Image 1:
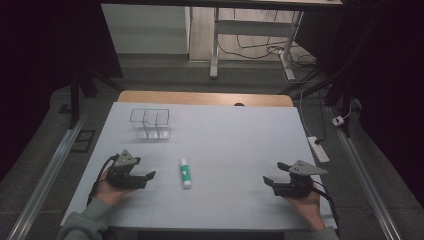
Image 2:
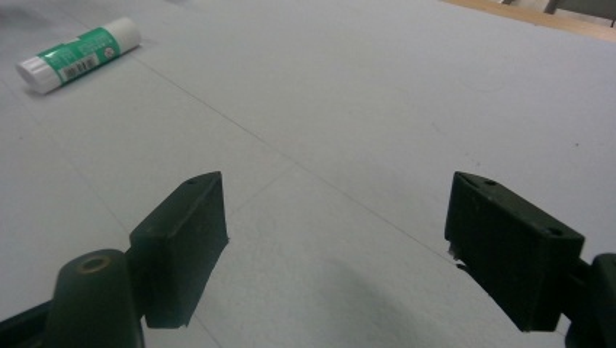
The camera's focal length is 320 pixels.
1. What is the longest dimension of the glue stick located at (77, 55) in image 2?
I'd put the glue stick located at (77, 55) in image 2 at 9.8 centimetres.
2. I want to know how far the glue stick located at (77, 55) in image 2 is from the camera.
Roughly 24.8 centimetres from the viewpoint.
